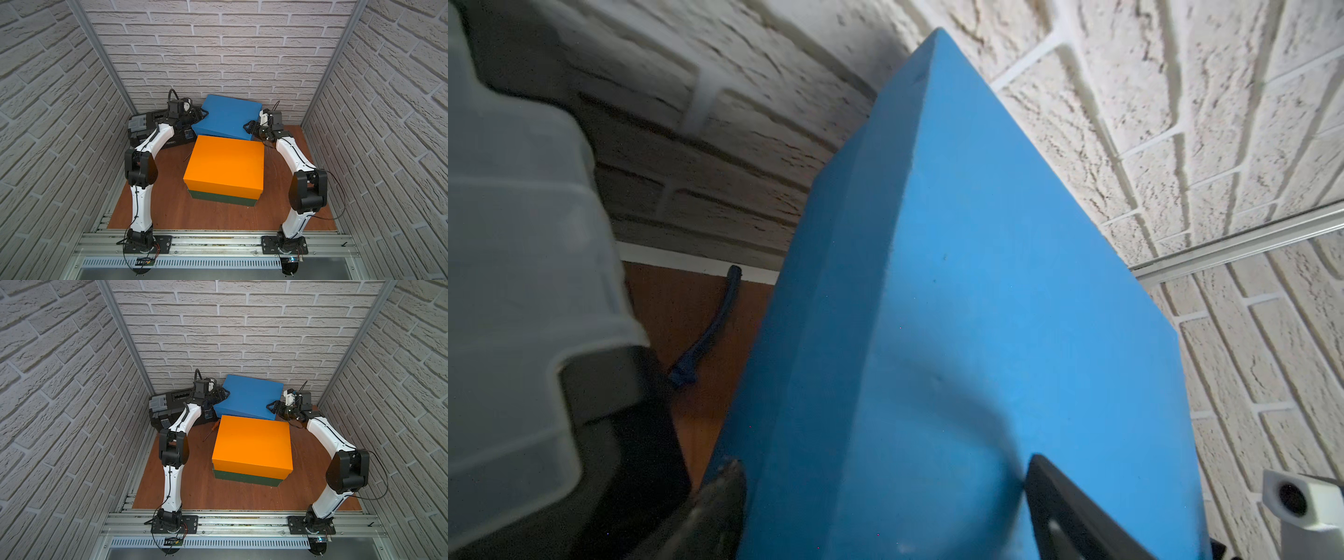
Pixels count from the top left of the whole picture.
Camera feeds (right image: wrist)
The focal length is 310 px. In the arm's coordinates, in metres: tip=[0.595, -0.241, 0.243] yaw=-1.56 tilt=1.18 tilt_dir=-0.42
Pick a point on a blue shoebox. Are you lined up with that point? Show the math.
Blue shoebox: pixel (955, 315)
Going straight down, the gripper lands at: (891, 462)
Gap right in the image ≈ -0.003 m
Gap up in the image ≈ 0.035 m
Image right, in the arm's axes = (cos(yaw), sin(yaw)) = (cos(-1.56), sin(-1.56)) = (0.011, -1.000)
Image up, in the arm's axes = (-sin(yaw), cos(yaw)) = (1.000, 0.011)
Move = gap right · image right + gap up · image up = -0.003 · (0.011, -1.000) + 0.035 · (1.000, 0.011) = (0.035, 0.003) m
New position = tip + move = (0.595, -0.241) + (0.035, 0.003) = (0.630, -0.238) m
Length of the move = √(0.035² + 0.003²) = 0.035 m
Lined up (within 0.02 m)? 0.035 ≥ 0.02, so no
